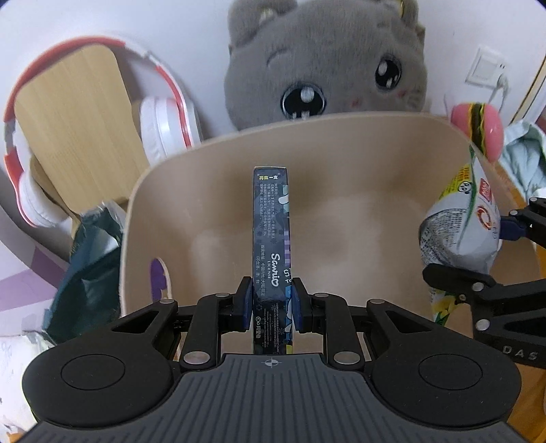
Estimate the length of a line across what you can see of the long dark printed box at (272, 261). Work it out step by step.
True size: about 2.0 cm
Endpoints: (253, 261), (290, 261)
Size in the image = 290 - 253 = 37 px
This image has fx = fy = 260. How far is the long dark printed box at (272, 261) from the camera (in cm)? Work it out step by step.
Depth = focal length * true size / size in the image = 260 * 2.0 / 37 = 14.1 cm
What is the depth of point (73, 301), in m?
0.18
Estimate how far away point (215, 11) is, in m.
0.18
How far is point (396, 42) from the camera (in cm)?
19.9
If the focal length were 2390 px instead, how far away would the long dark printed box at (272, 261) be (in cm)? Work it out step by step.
Depth = focal length * true size / size in the image = 2390 * 2.0 / 37 = 129.2 cm
